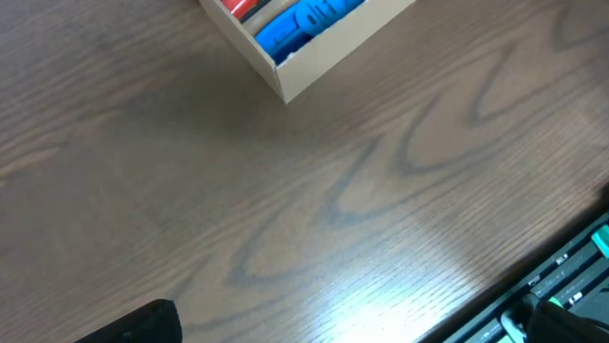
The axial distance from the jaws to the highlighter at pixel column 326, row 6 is 36.3 centimeters.
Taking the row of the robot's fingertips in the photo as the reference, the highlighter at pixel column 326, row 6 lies above it.
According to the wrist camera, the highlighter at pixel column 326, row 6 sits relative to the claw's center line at 6.9 centimeters up.
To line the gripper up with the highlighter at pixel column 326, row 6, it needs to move 2.6 centimeters to the left.
